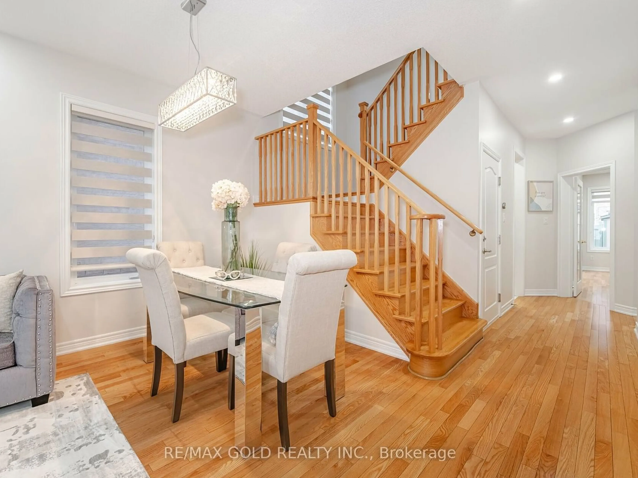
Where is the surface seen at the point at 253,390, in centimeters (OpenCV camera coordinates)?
(-33, 75, 158)

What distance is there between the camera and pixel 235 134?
3.98 meters

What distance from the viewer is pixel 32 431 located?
168 centimetres

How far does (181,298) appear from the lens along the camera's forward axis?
2753mm

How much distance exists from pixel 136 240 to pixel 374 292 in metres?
2.41

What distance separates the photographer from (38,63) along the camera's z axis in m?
2.59

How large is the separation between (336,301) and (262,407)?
881 millimetres

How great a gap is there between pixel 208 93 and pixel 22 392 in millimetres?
2106

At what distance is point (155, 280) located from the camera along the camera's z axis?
172 centimetres

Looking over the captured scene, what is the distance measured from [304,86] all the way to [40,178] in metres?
2.56

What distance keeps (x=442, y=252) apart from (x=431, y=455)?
130cm

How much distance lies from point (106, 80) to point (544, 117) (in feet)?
17.0

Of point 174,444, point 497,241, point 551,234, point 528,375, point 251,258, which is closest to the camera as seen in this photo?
point 174,444

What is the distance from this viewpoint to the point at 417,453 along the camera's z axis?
1.60 meters

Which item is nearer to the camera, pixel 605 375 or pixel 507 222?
pixel 605 375

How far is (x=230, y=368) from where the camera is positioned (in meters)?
1.88

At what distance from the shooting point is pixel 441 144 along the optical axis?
3485mm

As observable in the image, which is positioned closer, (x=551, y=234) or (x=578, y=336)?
(x=578, y=336)

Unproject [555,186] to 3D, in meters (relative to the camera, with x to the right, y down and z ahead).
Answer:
(3.75, -0.84, 5.20)

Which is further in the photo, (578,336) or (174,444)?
(578,336)

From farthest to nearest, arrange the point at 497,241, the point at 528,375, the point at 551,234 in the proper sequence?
1. the point at 551,234
2. the point at 497,241
3. the point at 528,375

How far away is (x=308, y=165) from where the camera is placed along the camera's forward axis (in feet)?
11.2

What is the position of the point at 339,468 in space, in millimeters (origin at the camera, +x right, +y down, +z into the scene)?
(95, 1059, 1485)
